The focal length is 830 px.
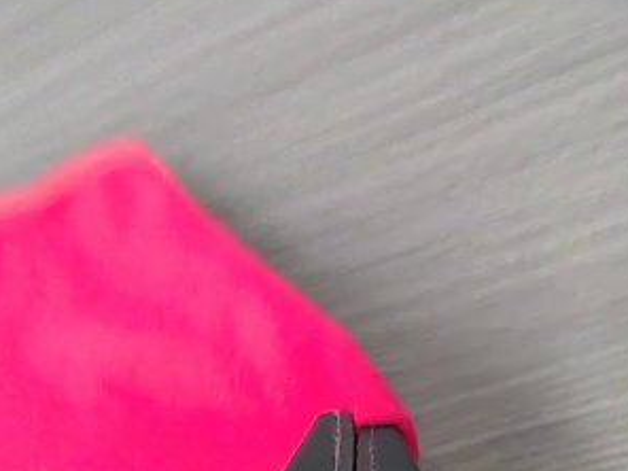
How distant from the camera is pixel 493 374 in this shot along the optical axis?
24.6cm

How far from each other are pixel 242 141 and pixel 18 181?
0.380 ft

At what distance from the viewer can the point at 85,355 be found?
29.6 centimetres

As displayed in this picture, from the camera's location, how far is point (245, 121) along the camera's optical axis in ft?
1.08

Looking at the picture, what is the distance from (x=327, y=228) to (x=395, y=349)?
53 mm

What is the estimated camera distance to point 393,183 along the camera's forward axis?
287mm

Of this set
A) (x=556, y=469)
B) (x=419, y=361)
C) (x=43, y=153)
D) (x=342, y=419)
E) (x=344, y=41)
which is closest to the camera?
(x=342, y=419)

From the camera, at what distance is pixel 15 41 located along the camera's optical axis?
41.3 centimetres

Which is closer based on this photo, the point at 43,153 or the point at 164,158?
the point at 164,158

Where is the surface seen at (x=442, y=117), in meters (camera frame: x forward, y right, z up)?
(0.287, 0.044, 0.039)

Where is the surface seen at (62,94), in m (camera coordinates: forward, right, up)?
(0.384, -0.110, 0.061)

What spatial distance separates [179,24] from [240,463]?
0.641 ft

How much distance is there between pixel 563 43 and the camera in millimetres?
276

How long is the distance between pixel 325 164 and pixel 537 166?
77 millimetres

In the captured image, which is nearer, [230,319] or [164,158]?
[230,319]

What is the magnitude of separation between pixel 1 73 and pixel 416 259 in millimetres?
241

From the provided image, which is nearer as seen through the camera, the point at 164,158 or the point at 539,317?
the point at 539,317

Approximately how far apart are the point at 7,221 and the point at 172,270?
0.299 feet

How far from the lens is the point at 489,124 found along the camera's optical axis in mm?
278

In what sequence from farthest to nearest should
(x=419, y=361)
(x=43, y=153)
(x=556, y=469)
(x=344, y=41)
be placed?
(x=43, y=153) > (x=344, y=41) > (x=419, y=361) > (x=556, y=469)

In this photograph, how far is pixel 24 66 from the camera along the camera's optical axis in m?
0.40

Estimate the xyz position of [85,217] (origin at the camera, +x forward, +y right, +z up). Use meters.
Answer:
(0.323, -0.086, 0.006)

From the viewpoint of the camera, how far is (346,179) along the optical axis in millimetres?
297
